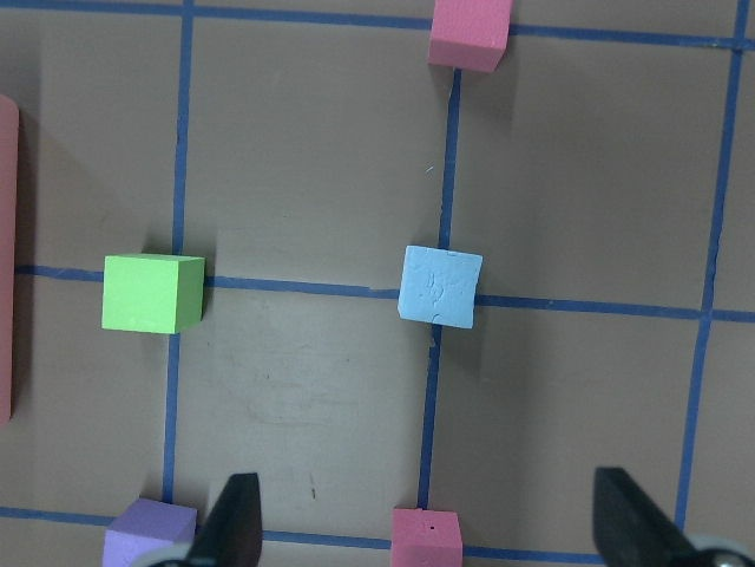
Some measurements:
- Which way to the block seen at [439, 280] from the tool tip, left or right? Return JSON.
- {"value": "right"}
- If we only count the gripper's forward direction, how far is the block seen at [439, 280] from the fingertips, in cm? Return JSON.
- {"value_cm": 28.1}
